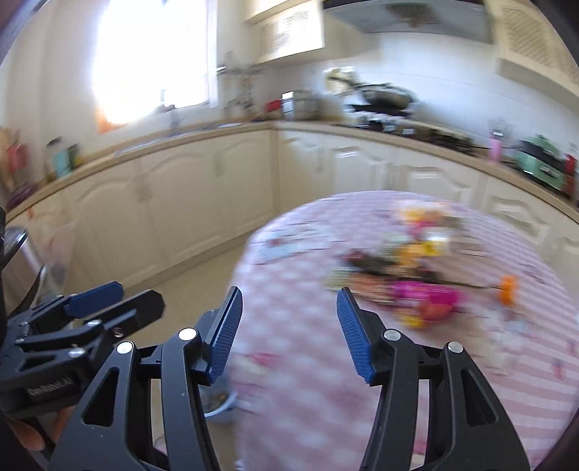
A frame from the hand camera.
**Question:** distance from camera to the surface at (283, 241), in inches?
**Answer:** 11.8

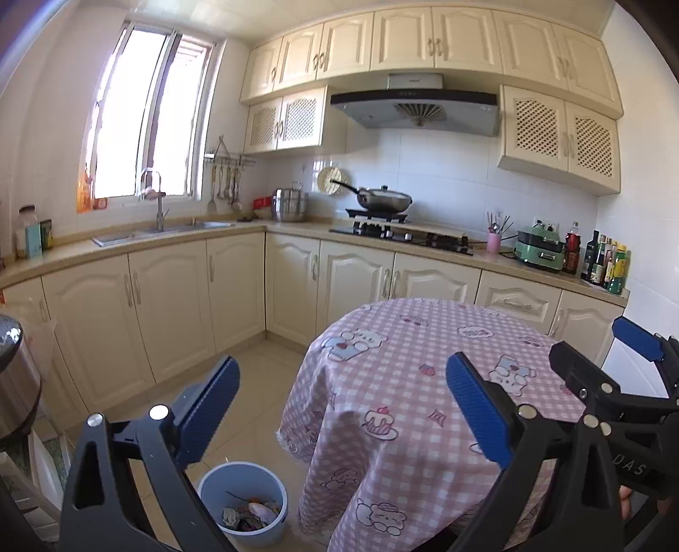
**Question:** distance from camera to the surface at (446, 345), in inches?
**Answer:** 18.9

